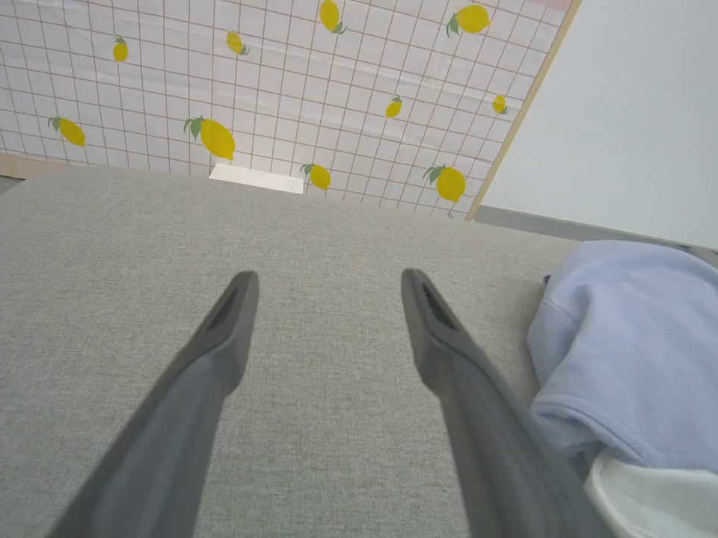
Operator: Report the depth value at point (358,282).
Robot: 0.288 meters.
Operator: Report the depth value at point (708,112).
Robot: 1.068 meters.
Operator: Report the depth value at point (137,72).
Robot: 0.672 meters.
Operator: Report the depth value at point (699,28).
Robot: 0.925 meters.
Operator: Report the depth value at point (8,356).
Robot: 0.173 meters.
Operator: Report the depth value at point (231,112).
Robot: 0.746 meters.
